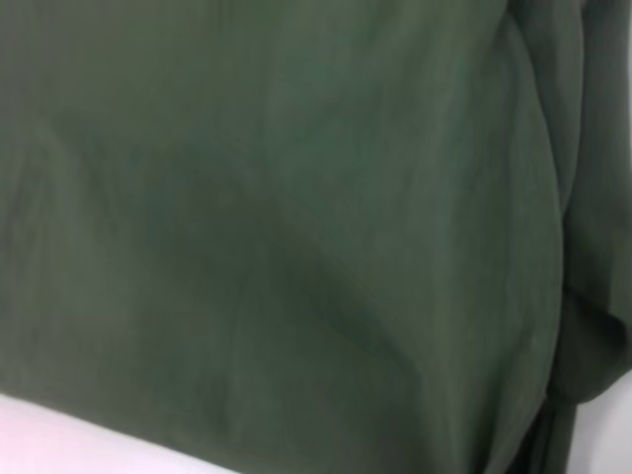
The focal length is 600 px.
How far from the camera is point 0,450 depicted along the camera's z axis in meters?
0.270

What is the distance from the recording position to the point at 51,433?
0.260 m
